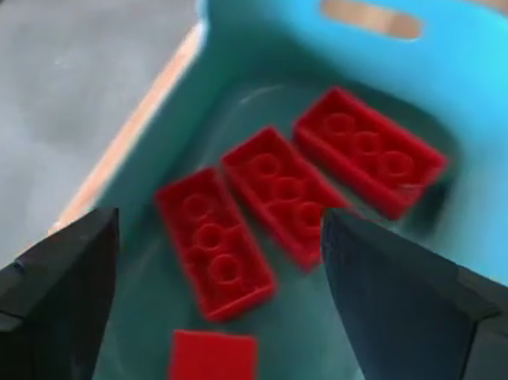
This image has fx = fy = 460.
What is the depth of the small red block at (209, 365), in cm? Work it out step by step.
True span ≈ 3.2 cm
Opposite edges: (169, 363), (255, 369)
Apparent span = √((255 - 169)² + (369 - 363)²) = 86 px
Distance = focal length · true span / apparent span = 460 · 3.2 / 86 = 17.1 cm
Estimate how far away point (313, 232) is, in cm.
19.9
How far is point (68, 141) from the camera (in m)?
1.27
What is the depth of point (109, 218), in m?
0.10
